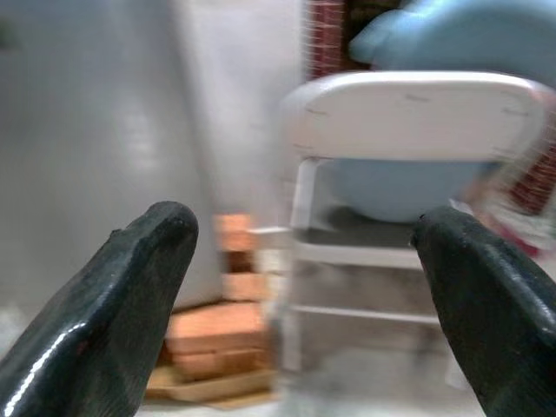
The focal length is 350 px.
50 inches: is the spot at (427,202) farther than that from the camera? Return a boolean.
False

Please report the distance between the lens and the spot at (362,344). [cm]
Maybe 90.7 centimetres.

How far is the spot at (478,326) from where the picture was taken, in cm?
The spot at (478,326) sits about 7.2 centimetres away.

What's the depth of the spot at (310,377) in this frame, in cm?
Somewhere near 85.3 centimetres.

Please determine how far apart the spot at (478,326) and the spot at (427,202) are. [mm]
717 millimetres or so.

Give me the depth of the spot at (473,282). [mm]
Its depth is about 73 millimetres.

